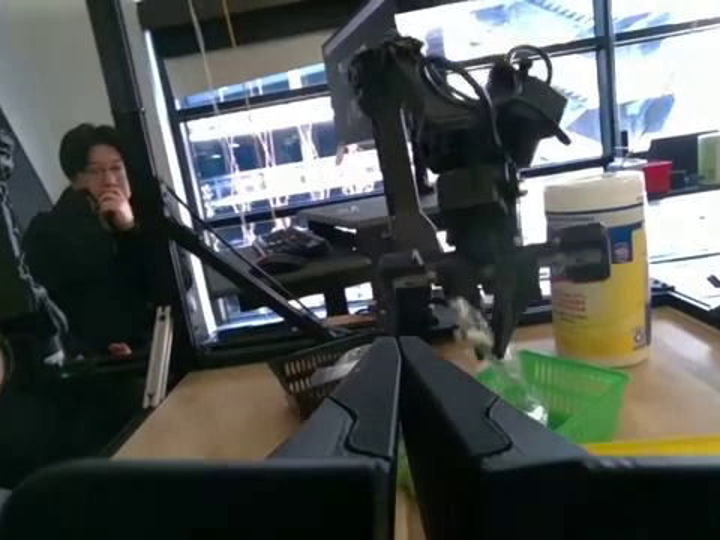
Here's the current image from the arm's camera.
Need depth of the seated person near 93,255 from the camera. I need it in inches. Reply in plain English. Measured from the camera, the seated person near 93,255 is 55.5 inches away.
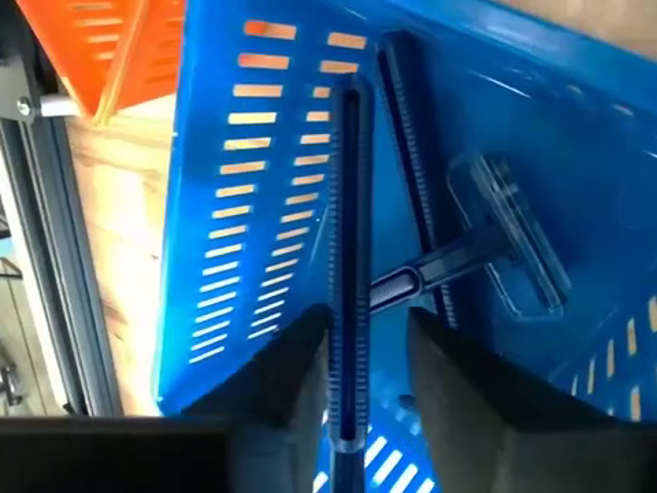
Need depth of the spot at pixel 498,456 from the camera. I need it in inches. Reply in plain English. Measured from the camera, the spot at pixel 498,456 is 2.4 inches away.
